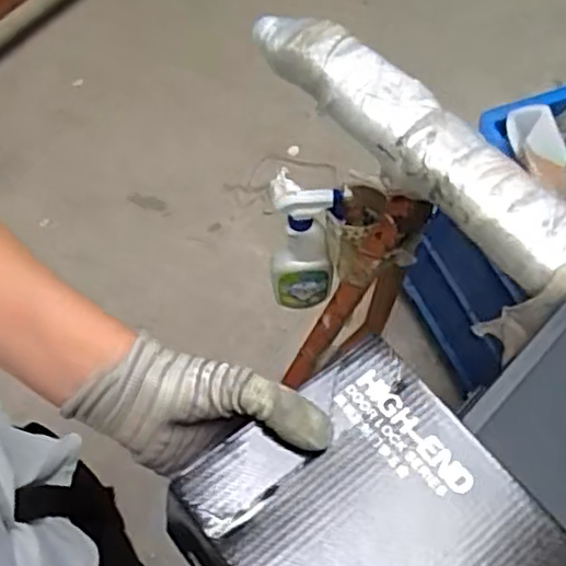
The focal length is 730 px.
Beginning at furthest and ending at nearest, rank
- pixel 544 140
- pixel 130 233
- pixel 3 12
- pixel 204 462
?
pixel 3 12, pixel 130 233, pixel 544 140, pixel 204 462

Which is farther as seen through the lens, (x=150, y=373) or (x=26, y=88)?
(x=26, y=88)

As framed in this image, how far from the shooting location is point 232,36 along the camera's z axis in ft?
6.51

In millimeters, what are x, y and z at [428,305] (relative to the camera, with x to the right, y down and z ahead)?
(297, 48, 1517)

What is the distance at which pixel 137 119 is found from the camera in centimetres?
178.7

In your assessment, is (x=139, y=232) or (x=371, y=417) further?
(x=139, y=232)

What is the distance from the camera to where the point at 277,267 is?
1.04 m

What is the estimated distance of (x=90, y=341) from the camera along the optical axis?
0.40 meters

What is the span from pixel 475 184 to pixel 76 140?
1.17 m

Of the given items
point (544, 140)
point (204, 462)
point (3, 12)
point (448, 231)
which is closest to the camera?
point (204, 462)

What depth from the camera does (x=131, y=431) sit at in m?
0.39

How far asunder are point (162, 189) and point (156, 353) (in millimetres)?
1351

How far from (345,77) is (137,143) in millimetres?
1056

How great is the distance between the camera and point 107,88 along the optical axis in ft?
5.91

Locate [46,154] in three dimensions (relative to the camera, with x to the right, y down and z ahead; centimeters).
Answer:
(-53.8, -29.1, 163.8)

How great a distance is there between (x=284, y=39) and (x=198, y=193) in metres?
0.94

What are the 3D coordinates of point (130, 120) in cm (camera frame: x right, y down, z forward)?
(-37.3, -39.6, 177.8)

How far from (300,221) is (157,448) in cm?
58.3

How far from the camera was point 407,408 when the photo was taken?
415 millimetres

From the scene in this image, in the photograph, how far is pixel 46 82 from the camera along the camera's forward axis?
1.75m

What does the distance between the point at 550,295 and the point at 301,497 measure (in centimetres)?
42.7

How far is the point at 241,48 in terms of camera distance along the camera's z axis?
1957mm

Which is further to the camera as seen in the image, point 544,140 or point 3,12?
point 3,12
